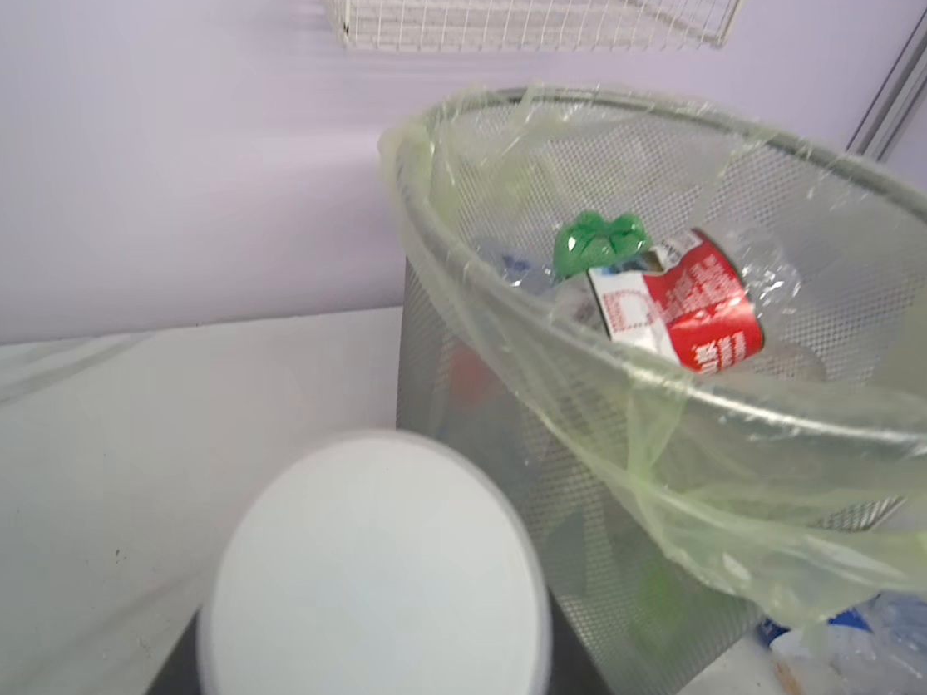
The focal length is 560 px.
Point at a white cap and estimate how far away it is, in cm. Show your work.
Pixel: (376, 615)
Edges: (206, 605), (547, 605)
Span in the image = 547 - 206 = 341 px
Physical span ≈ 4.1 cm
Distance from the camera = focal length · physical span / span in the image = 560 · 4.1 / 341 = 6.7 cm
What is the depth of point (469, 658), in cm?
6.4
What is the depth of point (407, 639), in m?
0.065
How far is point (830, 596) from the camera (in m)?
0.167
